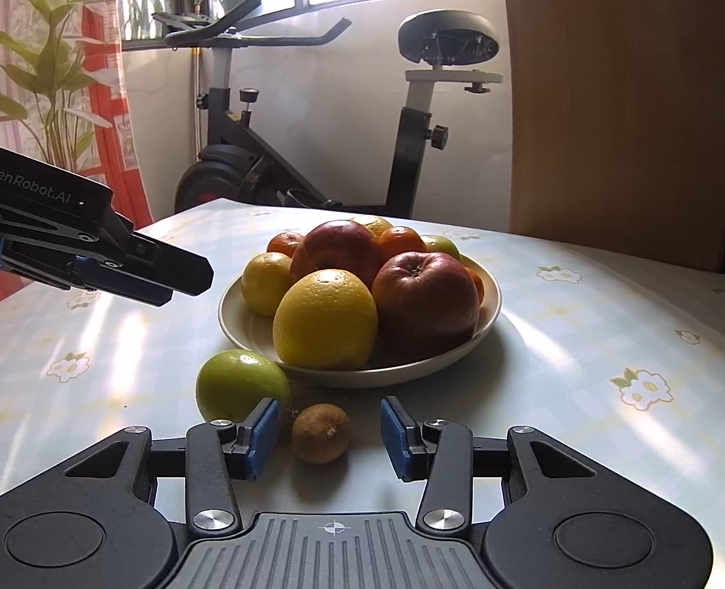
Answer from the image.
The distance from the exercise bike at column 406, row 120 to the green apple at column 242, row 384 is 762 millimetres.
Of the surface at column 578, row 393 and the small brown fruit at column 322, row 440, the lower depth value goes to the small brown fruit at column 322, row 440.
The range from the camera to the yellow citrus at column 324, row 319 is 194 millimetres.
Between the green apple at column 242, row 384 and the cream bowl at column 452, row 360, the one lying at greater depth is the cream bowl.
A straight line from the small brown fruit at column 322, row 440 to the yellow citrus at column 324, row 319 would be 61 millimetres long.
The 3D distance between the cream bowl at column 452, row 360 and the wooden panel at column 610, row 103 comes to 388 millimetres.
